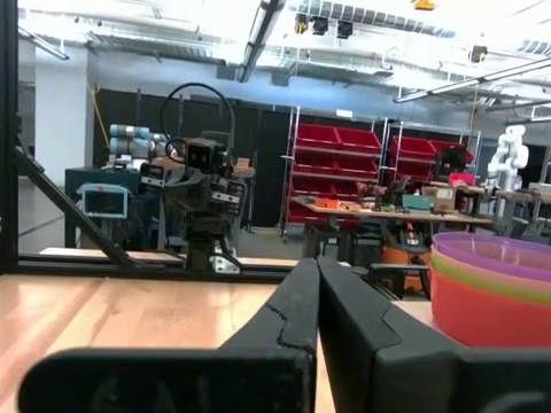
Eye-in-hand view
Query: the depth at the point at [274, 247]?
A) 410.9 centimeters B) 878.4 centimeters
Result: A
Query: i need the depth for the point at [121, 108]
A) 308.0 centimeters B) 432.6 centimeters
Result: B
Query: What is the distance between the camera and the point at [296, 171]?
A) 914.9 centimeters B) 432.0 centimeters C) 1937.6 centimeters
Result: B
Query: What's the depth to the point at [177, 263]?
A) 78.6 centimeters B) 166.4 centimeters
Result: A
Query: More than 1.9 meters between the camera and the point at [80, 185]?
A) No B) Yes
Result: B
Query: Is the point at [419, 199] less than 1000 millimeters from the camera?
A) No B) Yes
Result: A
